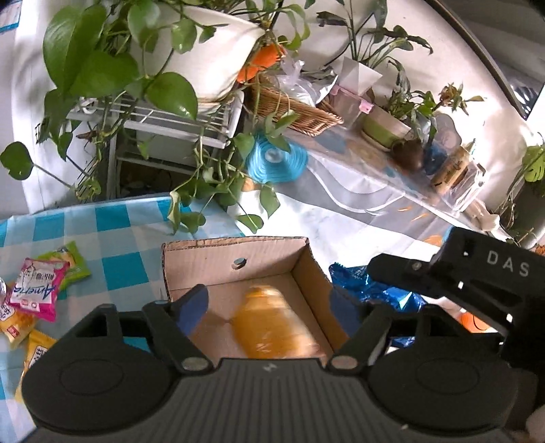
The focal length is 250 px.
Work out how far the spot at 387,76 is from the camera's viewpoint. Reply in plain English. It's about 0.560 meters away.
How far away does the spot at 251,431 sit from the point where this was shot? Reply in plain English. 0.038 meters.
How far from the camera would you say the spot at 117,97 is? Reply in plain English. 0.234 meters, roughly.
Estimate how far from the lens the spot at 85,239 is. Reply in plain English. Its depth is about 0.291 meters.
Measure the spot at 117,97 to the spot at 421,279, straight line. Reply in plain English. My estimate is 0.339 meters.
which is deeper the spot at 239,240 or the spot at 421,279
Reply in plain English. the spot at 239,240
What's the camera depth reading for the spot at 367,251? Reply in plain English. Looks like 0.598 meters.
